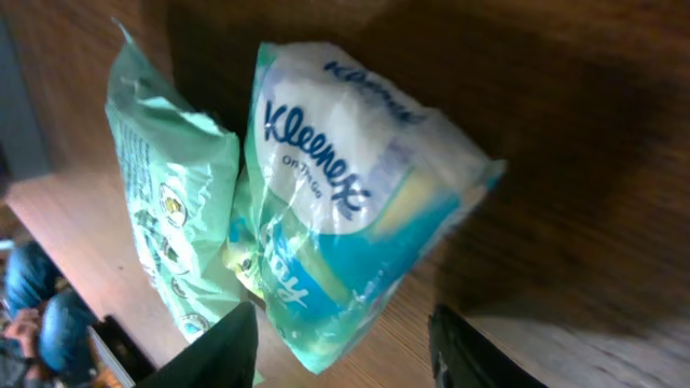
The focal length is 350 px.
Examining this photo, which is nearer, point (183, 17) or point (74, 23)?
point (183, 17)

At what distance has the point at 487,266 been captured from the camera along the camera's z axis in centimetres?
8.6

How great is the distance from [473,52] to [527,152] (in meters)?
0.02

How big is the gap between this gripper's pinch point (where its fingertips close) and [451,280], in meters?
0.03

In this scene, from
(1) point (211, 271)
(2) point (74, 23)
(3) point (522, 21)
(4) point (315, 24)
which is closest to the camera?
(3) point (522, 21)

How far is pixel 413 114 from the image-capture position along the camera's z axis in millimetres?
63

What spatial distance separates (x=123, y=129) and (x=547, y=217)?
4.51 inches

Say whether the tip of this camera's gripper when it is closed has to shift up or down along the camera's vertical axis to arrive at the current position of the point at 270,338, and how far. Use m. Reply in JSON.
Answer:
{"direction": "down", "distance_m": 0.036}

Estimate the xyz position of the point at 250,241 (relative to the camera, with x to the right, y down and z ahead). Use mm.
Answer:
(-25, 13, 96)

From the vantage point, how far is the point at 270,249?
0.264 feet

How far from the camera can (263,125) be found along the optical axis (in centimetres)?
7.5

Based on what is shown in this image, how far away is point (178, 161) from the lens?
9.1cm

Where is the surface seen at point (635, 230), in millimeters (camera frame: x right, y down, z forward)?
(55, 7, 65)

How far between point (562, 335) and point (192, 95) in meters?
0.14

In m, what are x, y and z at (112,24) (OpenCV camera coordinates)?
(-0.103, -0.076, 0.156)

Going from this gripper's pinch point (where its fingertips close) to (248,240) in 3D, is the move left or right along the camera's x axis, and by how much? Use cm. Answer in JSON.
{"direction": "left", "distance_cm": 2.6}

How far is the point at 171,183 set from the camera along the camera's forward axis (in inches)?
3.75

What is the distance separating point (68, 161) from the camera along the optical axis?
0.878 feet

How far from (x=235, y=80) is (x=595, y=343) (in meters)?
0.12

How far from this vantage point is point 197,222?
0.10 meters

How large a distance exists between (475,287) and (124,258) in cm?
27.2

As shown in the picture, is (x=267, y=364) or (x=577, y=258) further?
(x=267, y=364)

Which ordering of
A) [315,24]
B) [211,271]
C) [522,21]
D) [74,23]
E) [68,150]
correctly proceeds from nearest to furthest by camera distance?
1. [522,21]
2. [315,24]
3. [211,271]
4. [74,23]
5. [68,150]

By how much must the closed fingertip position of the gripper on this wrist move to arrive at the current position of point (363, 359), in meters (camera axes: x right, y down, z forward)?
(0.008, 0.027, 0.035)

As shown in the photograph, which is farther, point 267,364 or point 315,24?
point 267,364

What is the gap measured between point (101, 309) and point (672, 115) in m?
0.49

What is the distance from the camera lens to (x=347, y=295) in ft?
0.23
